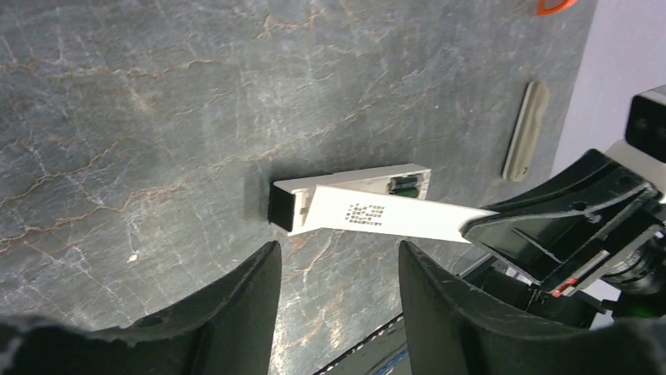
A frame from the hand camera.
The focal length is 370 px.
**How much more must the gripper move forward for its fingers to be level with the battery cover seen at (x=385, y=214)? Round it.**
Looks like 6 centimetres.

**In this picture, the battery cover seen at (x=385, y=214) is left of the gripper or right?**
That's right.

